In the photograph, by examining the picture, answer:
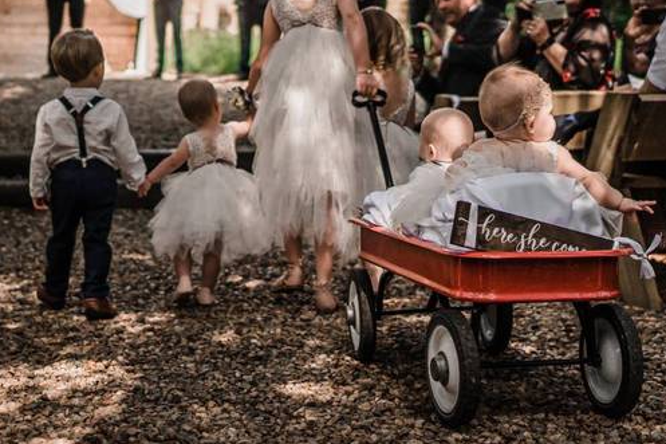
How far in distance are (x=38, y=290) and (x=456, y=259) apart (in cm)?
313

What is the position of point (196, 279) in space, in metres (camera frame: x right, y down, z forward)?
(-0.81, 0.34, 7.24)

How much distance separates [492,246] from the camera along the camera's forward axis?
427 cm

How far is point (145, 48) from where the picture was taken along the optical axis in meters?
23.4

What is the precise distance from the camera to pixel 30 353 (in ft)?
18.1

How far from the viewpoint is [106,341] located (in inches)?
225

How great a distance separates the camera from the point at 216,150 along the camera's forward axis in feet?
20.6

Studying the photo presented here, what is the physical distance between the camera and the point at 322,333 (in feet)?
19.0

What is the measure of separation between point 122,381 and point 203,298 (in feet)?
4.46

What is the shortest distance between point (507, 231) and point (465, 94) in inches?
160

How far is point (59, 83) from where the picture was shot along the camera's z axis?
15.7 metres

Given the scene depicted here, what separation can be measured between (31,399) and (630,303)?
3.00 m

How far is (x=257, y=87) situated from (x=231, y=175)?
620 millimetres

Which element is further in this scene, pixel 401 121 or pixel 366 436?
pixel 401 121

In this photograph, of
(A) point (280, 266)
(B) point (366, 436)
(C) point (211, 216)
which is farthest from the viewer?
(A) point (280, 266)

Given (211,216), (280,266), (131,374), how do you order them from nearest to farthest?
(131,374) → (211,216) → (280,266)

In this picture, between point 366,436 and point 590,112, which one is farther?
point 590,112

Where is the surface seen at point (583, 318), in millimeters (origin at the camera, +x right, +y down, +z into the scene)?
(928, 356, 4560)

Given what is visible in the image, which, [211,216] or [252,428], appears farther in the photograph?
[211,216]

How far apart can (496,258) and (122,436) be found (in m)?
1.46

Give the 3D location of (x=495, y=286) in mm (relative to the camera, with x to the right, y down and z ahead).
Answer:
(561, 221, 4244)

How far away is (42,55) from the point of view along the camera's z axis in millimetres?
23186

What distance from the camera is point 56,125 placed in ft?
19.8
